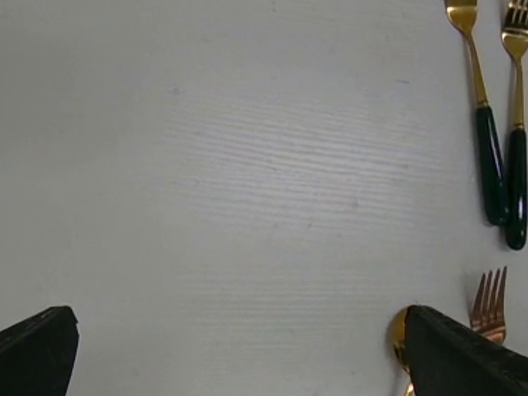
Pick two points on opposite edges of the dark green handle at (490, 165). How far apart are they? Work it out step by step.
Physical span ~ 8.1 cm
Opposite edges: (483, 107), (498, 225)
Span in pixels = sqrt((498 - 483)**2 + (225 - 107)**2) = 119 px
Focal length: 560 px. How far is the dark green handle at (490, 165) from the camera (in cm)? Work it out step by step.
Depth = focal length * physical span / span in pixels = 560 * 8.1 / 119 = 38.1 cm
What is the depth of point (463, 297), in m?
0.38
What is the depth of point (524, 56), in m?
0.39
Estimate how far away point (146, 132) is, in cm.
32.3
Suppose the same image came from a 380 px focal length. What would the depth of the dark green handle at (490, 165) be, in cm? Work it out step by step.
Depth = focal length * physical span / span in pixels = 380 * 8.1 / 119 = 25.9 cm
